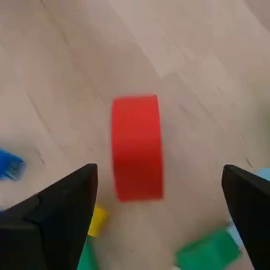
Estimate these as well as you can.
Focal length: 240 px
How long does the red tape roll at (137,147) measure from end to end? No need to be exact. Around 6cm long.
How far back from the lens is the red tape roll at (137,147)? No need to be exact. Its depth is about 12cm.
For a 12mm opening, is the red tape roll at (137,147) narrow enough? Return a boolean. False
